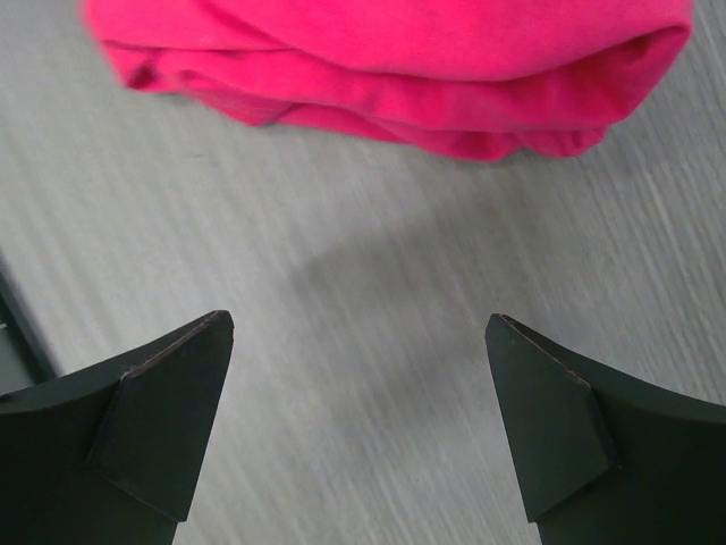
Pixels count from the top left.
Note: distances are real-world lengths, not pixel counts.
Tell me the distance between the spot at (429,352) and the spot at (235,281).
About 9.2 centimeters apart.
How far back from the lens is the spot at (429,352)?
Depth: 19.3 centimeters.
From where this photo was taken, how far away is the spot at (65,466)?
6.9 centimeters or so.
Depth-wise, which is further back, the spot at (573,469) or the spot at (395,384)?
It would be the spot at (395,384).
Tell me the distance from the camera to the spot at (235,281).
Around 20.1 centimeters.
I want to know how far the spot at (681,508) is from the camera.
Somewhere near 6.2 centimeters.
Find the depth of the spot at (98,323).
Roughly 21.6 centimeters from the viewpoint.
